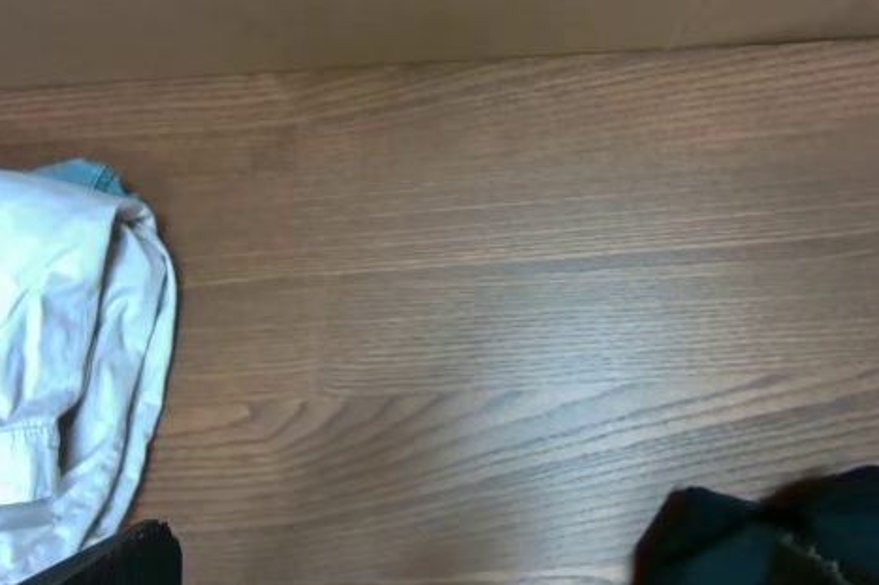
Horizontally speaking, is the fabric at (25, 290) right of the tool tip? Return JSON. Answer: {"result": false}
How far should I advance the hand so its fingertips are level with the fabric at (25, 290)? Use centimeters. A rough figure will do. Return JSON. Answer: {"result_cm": 26}
